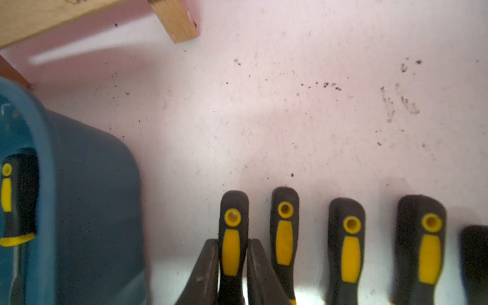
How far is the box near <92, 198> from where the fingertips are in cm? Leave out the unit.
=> 7.8
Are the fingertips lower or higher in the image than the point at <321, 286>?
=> higher
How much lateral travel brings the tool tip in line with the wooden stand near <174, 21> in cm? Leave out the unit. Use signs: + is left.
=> 4.4
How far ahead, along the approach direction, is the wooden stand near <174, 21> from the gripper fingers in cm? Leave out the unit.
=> 7.9
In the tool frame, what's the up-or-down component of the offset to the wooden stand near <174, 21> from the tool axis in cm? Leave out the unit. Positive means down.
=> -11.0
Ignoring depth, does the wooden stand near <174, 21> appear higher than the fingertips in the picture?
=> yes
